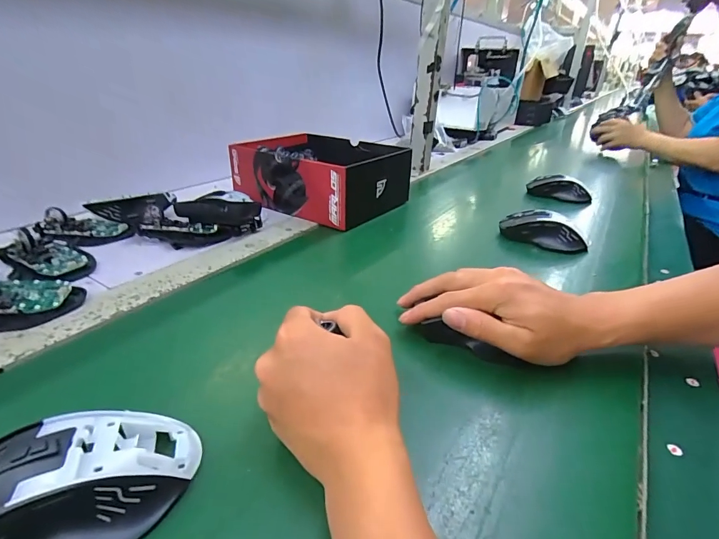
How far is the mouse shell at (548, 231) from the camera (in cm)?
53.9
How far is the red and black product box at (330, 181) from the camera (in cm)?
65.3
